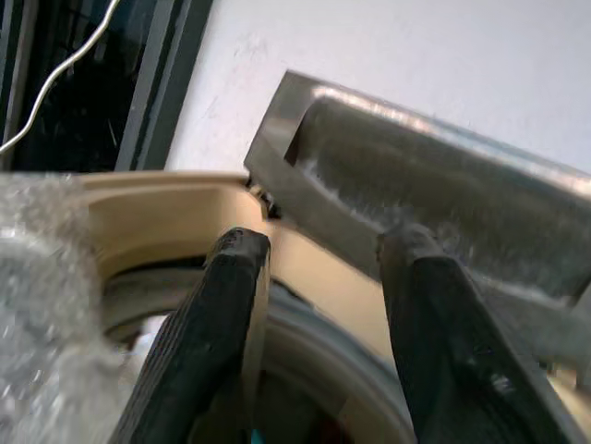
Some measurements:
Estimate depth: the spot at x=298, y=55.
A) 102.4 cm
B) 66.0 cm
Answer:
B
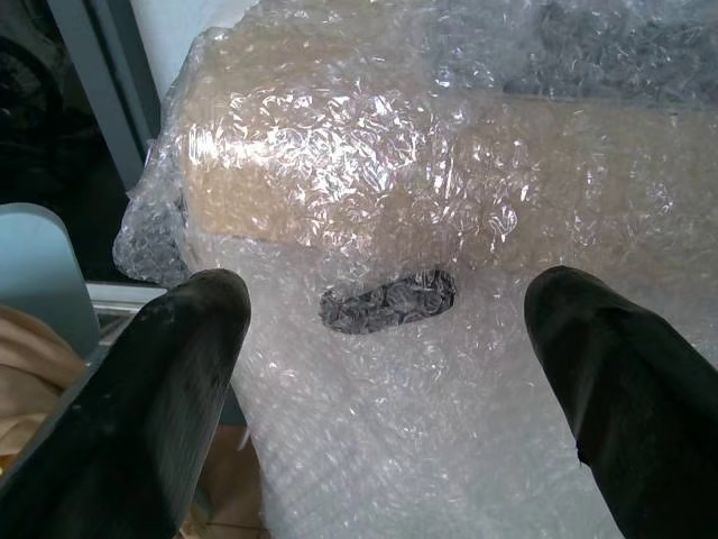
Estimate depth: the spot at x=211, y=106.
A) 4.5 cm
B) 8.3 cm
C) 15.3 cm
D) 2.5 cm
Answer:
C
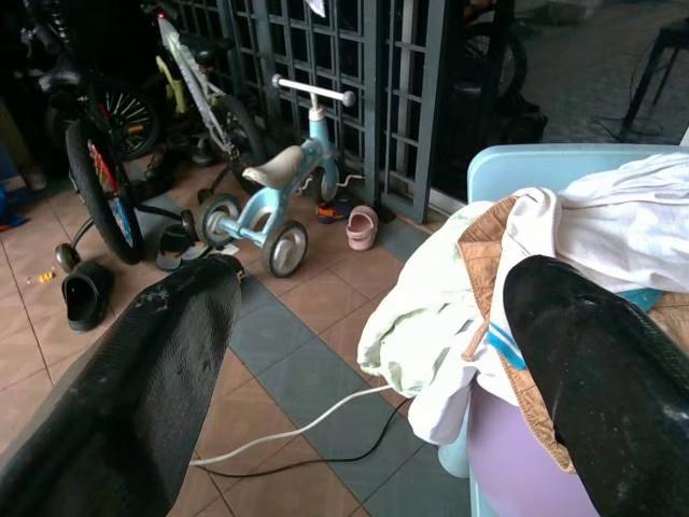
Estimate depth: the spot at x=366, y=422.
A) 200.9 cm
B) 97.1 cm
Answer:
B
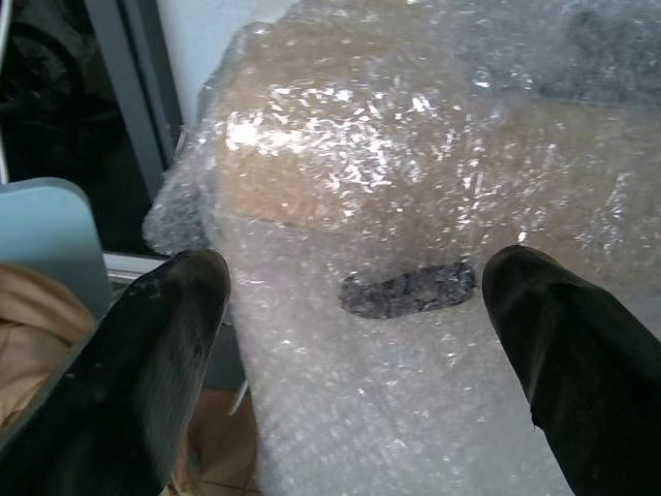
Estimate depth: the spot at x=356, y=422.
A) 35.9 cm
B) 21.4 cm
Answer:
B
